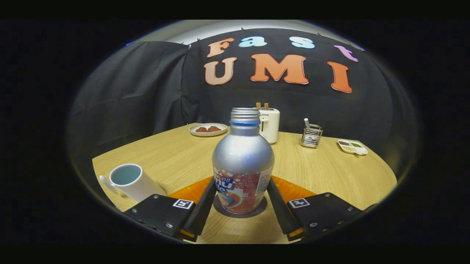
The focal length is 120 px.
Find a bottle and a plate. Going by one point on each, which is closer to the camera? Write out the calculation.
Bottle: pixel (242, 165), depth ≈ 9.2 cm
Plate: pixel (208, 128), depth ≈ 62.5 cm
Depths: 9.2 < 62.5
Answer: bottle
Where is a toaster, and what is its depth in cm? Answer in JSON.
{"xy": [270, 125], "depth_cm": 46.7}
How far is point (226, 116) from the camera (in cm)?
83.5
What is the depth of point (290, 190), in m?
0.097
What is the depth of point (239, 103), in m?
0.762
